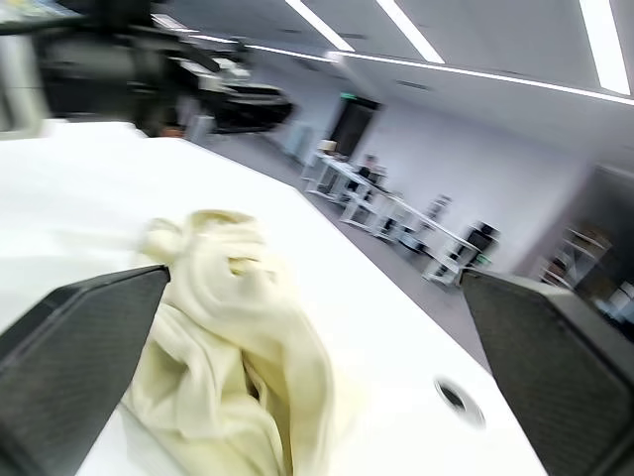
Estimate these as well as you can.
How far does the camera sit from the spot at (201, 417)?
a) 7.5 centimeters
b) 2.0 centimeters
c) 3.8 centimeters
d) 14.5 centimeters
Answer:
d)
Does the fabric @ (239, 337) fall at a range of less than 32 centimeters from the camera?
a) Yes
b) No
Answer:
a)
camera to the spot at (220, 416) longer than camera to the spot at (244, 371)?
a) Yes
b) No
Answer:
b)
Give me the range from the camera to the spot at (116, 71).
a) 17.1 centimeters
b) 30.5 centimeters
Answer:
a)
How far does the spot at (112, 307) lie from the point of view of this shot?
a) 14.4 centimeters
b) 7.0 centimeters
Answer:
b)
does the camera sit more than 8 centimeters from the spot at (178, 281)
a) Yes
b) No
Answer:
a)
